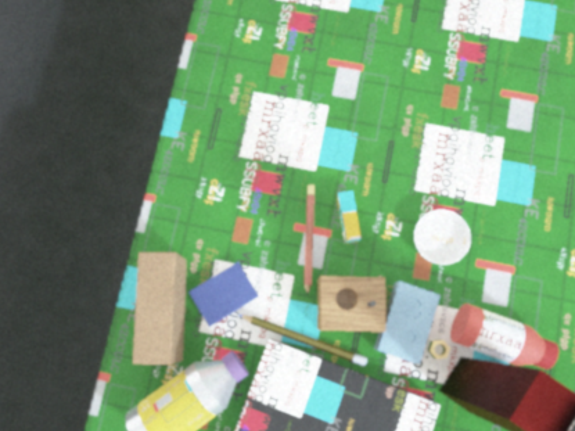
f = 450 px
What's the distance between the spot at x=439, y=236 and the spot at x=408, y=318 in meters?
0.104
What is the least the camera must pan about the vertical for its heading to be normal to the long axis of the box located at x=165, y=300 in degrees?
90
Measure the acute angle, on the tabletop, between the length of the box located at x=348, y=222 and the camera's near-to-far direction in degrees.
11
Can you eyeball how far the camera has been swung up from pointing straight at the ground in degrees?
14
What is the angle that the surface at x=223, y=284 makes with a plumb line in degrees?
90
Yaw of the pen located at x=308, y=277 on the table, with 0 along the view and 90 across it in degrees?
0
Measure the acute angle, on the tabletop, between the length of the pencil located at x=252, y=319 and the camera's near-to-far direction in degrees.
72
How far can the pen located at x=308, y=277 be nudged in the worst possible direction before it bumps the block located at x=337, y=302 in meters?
0.007
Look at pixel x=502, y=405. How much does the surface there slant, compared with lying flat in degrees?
90
